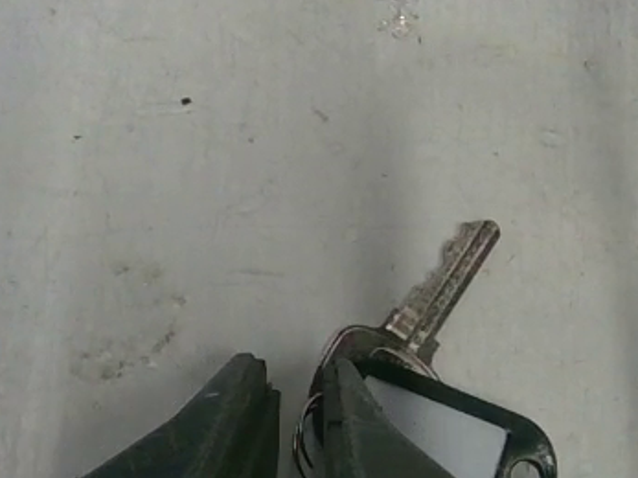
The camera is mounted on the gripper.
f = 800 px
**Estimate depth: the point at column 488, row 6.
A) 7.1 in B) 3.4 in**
A

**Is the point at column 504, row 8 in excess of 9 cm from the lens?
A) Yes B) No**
A

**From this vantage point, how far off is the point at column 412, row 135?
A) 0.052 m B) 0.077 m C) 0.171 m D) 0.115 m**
C

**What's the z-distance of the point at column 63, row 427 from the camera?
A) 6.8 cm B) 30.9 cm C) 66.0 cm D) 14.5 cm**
D

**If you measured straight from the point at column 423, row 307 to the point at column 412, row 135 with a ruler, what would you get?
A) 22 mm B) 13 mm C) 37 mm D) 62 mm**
C

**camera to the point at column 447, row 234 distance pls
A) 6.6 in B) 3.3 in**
A

